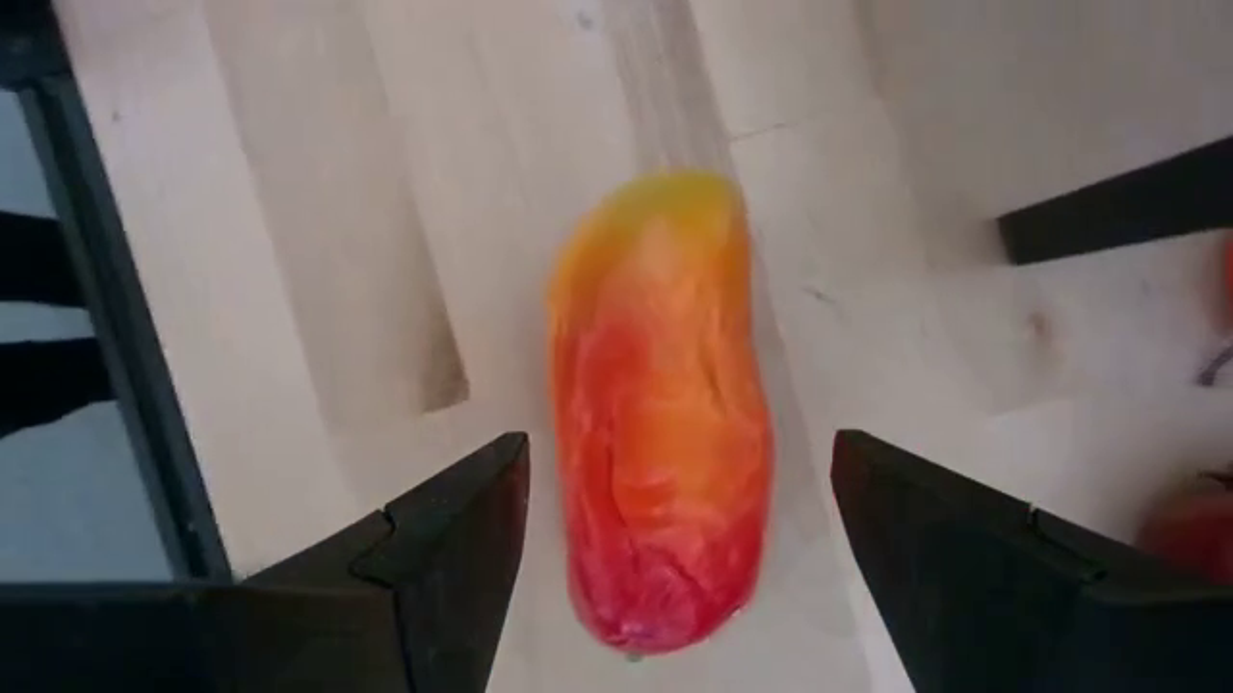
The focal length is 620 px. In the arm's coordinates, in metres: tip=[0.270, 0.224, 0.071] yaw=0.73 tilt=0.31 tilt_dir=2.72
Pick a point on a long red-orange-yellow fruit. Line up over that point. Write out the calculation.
Long red-orange-yellow fruit: at (657, 387)
Going straight down, the gripper lands at: (684, 426)
Offset right in the image ≈ -0.005 m
Offset up in the image ≈ 0.008 m
Image right, in the arm's axes = (cos(yaw), sin(yaw)) = (cos(0.73), sin(0.73)) = (0.745, 0.667)
Image up, in the arm's axes = (-sin(yaw), cos(yaw)) = (-0.667, 0.745)
Move = offset right · image right + offset up · image up = -0.005 · (0.745, 0.667) + 0.008 · (-0.667, 0.745) = (-0.009, 0.003) m
Target = tip + move = (0.270, 0.224) + (-0.009, 0.003) = (0.261, 0.227) m
Distance to move = √((-0.009)² + 0.003²) = 0.009 m
Lined up to begin with (within 0.02 m)? 0.009 < 0.02, so yes
